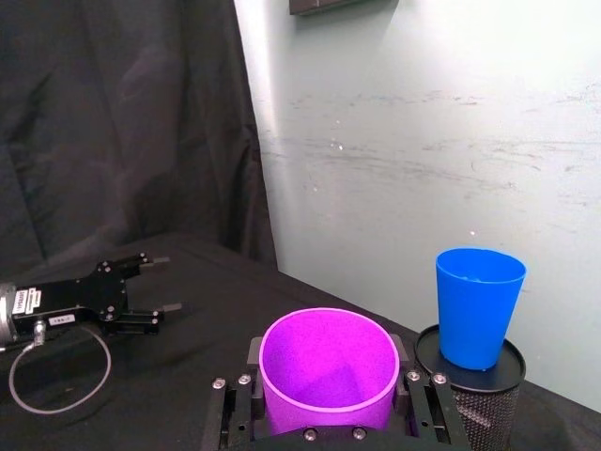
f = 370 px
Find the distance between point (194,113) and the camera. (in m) Close to 0.852 m.
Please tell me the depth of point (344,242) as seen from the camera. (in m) The depth is 0.954 m.
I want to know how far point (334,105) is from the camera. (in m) 0.852 m, roughly.
